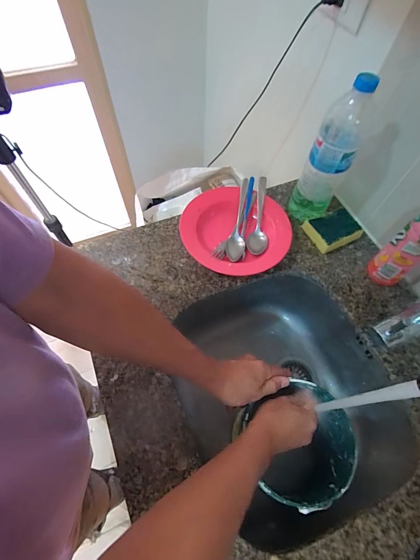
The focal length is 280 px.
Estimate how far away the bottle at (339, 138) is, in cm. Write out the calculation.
Opposite edges: (371, 72), (297, 221)
True size ≈ 30.4 cm
Size in pixels = √((371 − 297)² + (221 − 72)²) = 166 px
Distance from the camera = focal length × true size ÷ size in pixels = 280 × 30.4 ÷ 166 = 51.3 cm
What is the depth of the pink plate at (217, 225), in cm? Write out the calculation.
Opposite edges: (179, 231), (292, 231)
True size ≈ 23.2 cm
Size in pixels = 292 − 179 = 113 px
Distance from the camera = focal length × true size ÷ size in pixels = 280 × 23.2 ÷ 113 = 57.5 cm
